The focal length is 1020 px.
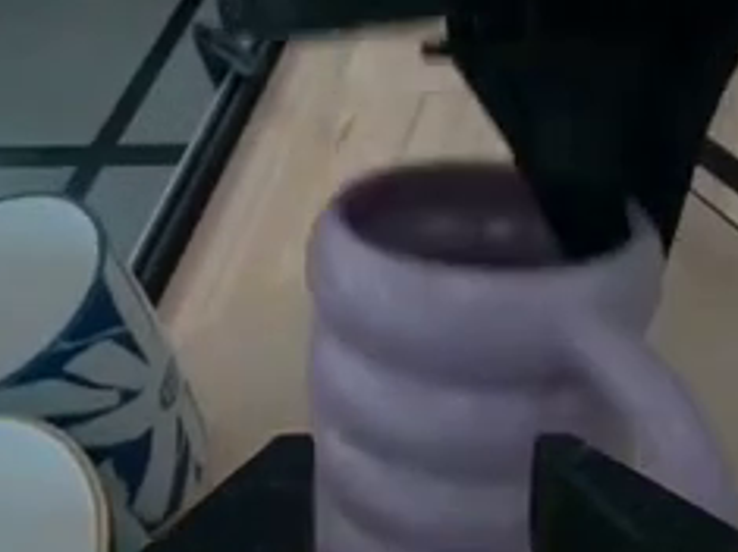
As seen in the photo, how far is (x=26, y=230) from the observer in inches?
12.68

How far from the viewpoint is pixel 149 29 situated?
2738 mm

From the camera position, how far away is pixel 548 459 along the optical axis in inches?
3.96

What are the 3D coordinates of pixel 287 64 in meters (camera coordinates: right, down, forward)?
(-0.065, -0.167, 0.809)

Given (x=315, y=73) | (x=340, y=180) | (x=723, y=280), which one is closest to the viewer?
(x=723, y=280)

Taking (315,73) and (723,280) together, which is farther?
(315,73)

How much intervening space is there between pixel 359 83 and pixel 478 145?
129 mm

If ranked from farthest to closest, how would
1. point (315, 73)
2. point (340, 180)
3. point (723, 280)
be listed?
point (315, 73), point (340, 180), point (723, 280)

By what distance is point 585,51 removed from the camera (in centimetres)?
22.5

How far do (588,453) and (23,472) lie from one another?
177mm

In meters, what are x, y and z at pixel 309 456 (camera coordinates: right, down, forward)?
(-0.006, 0.018, 0.100)

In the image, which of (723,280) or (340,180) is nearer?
(723,280)

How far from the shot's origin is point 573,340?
0.216 metres

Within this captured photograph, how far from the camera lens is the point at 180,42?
264.6 centimetres

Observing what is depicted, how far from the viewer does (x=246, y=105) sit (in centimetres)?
77.5

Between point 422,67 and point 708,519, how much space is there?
0.696 m

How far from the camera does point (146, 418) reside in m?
0.320

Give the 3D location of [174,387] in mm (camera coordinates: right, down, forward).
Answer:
(-65, 37, 337)

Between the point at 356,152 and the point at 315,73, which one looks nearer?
the point at 356,152

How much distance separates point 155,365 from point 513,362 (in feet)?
0.472

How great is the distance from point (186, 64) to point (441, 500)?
96.71 inches

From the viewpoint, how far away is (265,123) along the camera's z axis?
2.506 feet
